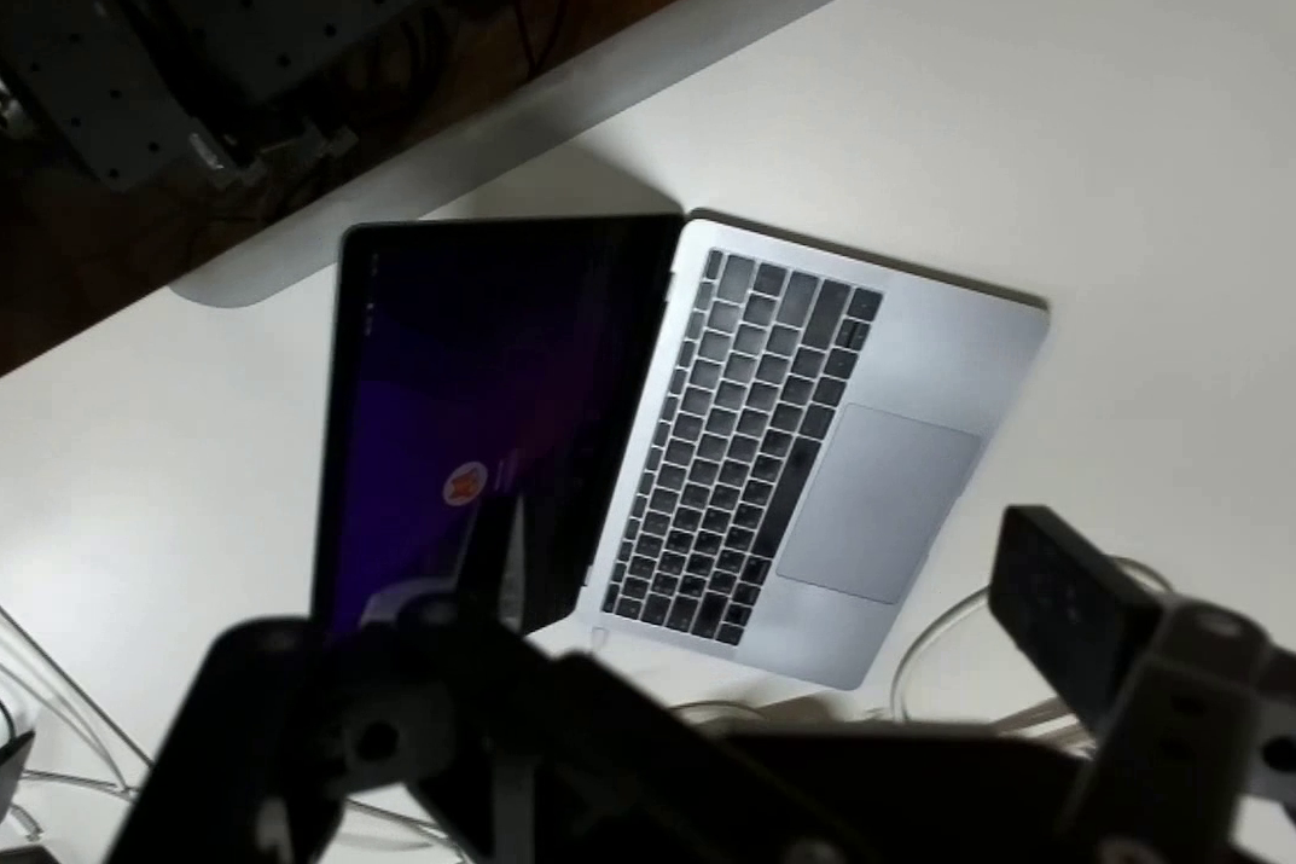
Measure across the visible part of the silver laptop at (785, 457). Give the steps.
True size ≈ 21.2 cm
Edge pixels: (636, 415), (952, 504)
Apparent size = √((952 − 636)² + (504 − 415)²) = 328 px
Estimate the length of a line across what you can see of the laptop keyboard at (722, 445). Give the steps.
True size ≈ 10.2 cm
Edge pixels: (658, 426), (809, 473)
Apparent size = √((809 − 658)² + (473 − 426)²) = 158 px
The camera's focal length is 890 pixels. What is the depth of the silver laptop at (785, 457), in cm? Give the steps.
Depth = focal length × true size ÷ apparent size = 890 × 21.2 ÷ 328 = 57.5 cm
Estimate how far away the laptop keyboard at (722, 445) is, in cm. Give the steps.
Depth = focal length × true size ÷ apparent size = 890 × 10.2 ÷ 158 = 57.5 cm
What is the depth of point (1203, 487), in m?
0.56
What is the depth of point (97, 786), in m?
0.83
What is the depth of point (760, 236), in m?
0.50
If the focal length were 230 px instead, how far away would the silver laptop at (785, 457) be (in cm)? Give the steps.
Depth = focal length × true size ÷ apparent size = 230 × 21.2 ÷ 328 = 14.9 cm
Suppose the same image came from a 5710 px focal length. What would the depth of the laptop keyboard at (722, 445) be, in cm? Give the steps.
Depth = focal length × true size ÷ apparent size = 5710 × 10.2 ÷ 158 = 368.6 cm
